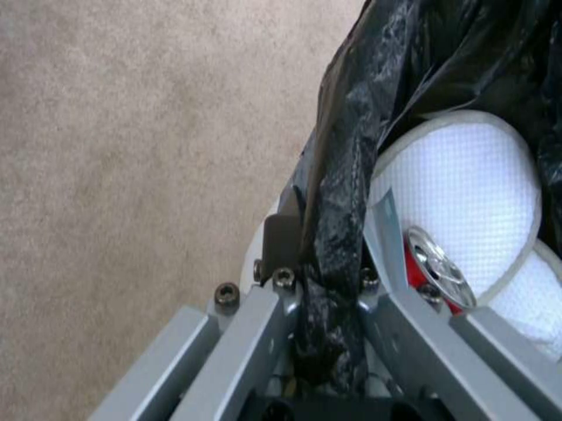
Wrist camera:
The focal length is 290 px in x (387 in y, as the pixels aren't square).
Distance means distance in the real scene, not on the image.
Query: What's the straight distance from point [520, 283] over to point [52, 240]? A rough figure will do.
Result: About 48 cm
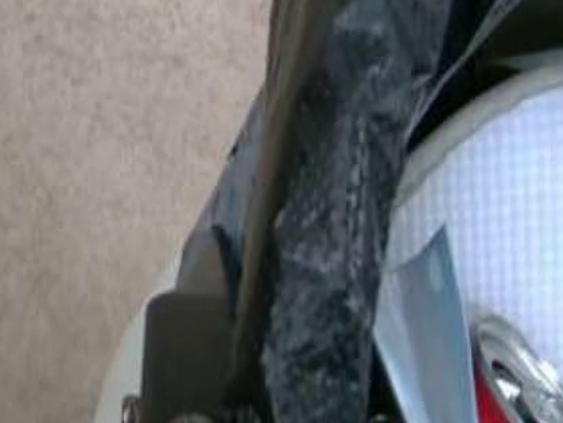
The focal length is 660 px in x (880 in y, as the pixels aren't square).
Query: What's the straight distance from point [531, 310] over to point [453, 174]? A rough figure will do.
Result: About 4 cm
